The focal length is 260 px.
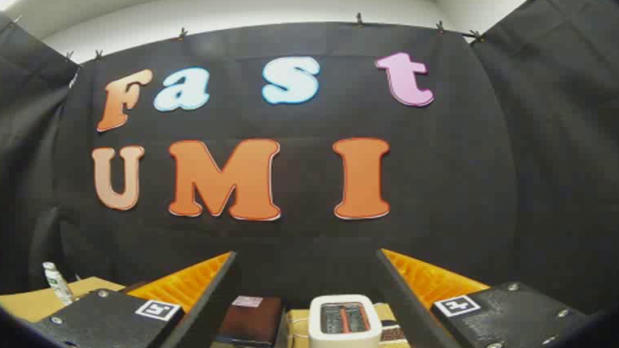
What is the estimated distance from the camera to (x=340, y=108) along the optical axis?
31.83 inches

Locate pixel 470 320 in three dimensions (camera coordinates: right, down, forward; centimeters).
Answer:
(5.3, 5.7, 6.3)

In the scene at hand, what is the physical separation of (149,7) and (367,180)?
189.2cm

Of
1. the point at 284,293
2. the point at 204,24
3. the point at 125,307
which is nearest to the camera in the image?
the point at 125,307

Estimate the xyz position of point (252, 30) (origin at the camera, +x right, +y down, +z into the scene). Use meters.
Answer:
(-0.220, -0.638, 0.871)

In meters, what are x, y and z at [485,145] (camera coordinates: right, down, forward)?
(0.629, -0.110, 0.789)

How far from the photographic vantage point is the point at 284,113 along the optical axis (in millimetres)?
806

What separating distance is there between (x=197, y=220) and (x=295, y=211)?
30.7cm

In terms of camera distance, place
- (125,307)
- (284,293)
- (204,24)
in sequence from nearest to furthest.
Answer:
(125,307) < (284,293) < (204,24)

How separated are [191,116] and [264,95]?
26.4cm

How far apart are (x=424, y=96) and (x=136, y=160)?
1.042 m

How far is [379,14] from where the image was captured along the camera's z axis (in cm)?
128.4

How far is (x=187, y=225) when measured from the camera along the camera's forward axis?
29.80 inches

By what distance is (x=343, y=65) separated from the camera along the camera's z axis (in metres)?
0.835

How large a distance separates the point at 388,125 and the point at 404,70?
0.261 m

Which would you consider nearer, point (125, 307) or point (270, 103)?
point (125, 307)

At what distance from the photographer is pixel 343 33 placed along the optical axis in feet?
2.828

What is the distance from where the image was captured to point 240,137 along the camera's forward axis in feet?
2.611

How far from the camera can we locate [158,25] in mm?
1184

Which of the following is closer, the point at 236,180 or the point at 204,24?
the point at 236,180

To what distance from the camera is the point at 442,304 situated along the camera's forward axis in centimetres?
7.7

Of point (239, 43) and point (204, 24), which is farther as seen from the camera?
point (204, 24)

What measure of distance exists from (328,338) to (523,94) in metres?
1.080
